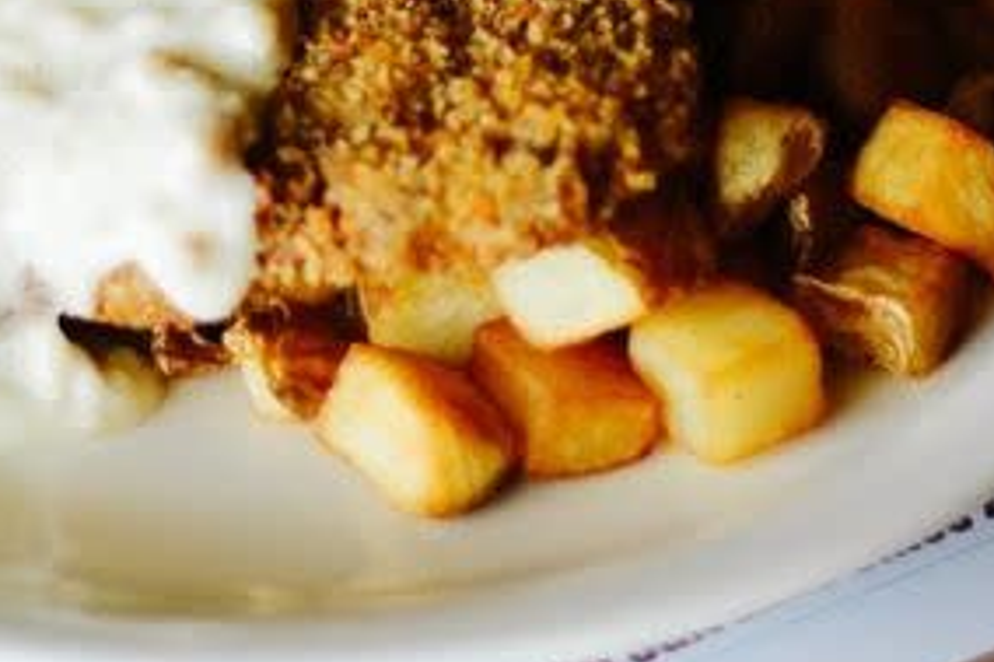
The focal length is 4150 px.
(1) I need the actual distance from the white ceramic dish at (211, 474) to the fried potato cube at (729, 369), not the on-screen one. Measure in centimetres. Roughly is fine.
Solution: 8
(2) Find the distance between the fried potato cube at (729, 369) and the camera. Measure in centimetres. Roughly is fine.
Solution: 57
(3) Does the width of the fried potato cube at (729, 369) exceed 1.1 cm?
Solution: Yes
